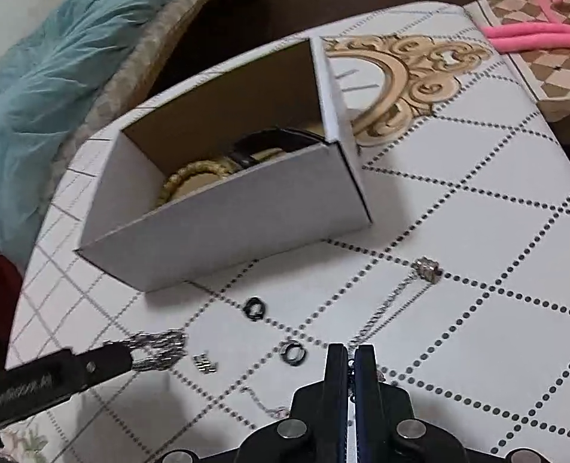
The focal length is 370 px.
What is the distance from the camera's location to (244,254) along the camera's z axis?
23.2 cm

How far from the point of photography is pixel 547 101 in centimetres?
47.9

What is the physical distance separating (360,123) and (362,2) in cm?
148.3

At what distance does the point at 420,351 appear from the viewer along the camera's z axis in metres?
0.163

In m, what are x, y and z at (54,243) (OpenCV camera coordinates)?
(-0.290, 0.008, 0.396)

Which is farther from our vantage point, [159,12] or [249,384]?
[159,12]

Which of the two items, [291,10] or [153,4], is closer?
[153,4]

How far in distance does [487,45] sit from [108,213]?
1.121 feet

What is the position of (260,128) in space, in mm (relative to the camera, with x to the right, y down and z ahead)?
(-22, -84, 293)

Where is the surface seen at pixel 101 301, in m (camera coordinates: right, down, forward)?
(-0.163, 0.057, 0.292)

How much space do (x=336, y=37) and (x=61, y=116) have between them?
47.6 centimetres

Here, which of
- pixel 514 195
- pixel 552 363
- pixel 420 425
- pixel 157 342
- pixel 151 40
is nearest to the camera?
pixel 420 425

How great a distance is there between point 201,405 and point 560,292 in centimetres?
20.9

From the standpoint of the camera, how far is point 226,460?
71 millimetres

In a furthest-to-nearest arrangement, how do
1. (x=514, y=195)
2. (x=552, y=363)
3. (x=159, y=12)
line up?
1. (x=159, y=12)
2. (x=514, y=195)
3. (x=552, y=363)

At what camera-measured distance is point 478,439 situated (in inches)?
5.05

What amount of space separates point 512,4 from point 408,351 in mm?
885

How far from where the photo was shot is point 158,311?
0.254 metres

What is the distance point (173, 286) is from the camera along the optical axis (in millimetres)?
260

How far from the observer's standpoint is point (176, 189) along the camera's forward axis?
316 millimetres

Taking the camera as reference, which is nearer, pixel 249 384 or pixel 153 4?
pixel 249 384

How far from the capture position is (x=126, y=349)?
19.9 cm

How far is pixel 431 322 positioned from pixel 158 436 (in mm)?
182
